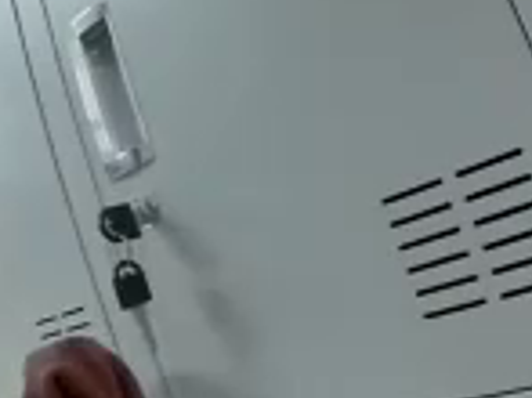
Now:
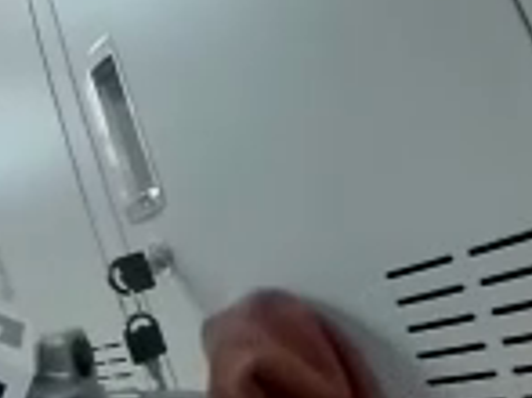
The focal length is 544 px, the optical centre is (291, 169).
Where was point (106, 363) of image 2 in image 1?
[56, 334]
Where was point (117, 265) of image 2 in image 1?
[106, 215]
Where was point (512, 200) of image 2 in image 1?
[492, 129]
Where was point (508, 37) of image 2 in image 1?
[491, 4]
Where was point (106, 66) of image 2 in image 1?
[96, 29]
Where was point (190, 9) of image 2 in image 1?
out of view
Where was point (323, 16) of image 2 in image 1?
out of view
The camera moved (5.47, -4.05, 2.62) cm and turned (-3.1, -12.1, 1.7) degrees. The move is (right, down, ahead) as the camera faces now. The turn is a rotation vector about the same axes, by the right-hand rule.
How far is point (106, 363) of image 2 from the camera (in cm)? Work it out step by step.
Match in image 1: (56, 334)
Lens distortion: too large to triangulate
Depth by eye ≈ 36.9 cm
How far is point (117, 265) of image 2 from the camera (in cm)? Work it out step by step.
Match in image 1: (106, 215)
Lens distortion: small
With the camera's turn undone = (106, 215) rotated by (3.1, 12.1, -1.7) degrees = (229, 187)
Shift in x = 229 - 117 = 112 px
Pixels from centre = 229 - 291 = -62 px
Depth = (focal length * move right - pixels from centre * move ahead) / shift = (544 * 5.47 - (-62) * 2.62) / 112 = (2975.68 - (-162.44)) / 112 = 3138.12 / 112 = 28.0 cm
